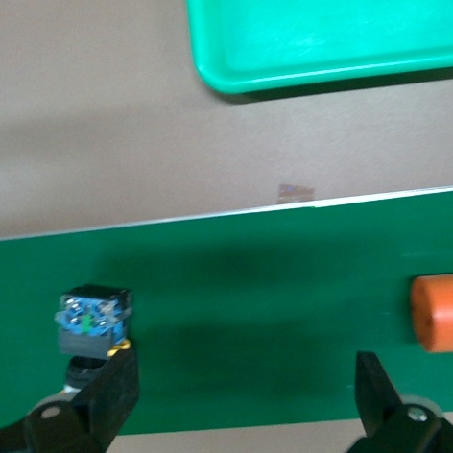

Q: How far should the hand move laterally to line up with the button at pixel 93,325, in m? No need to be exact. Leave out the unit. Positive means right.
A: -0.10
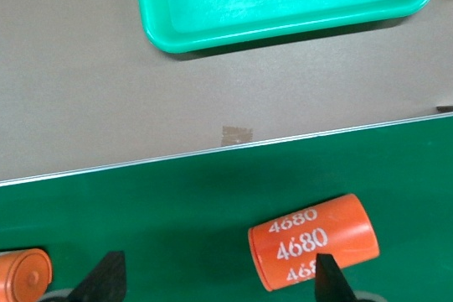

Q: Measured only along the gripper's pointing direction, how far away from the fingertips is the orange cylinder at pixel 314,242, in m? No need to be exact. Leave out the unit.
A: 0.06
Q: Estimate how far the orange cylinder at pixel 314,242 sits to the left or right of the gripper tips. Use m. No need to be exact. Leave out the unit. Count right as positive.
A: +0.06
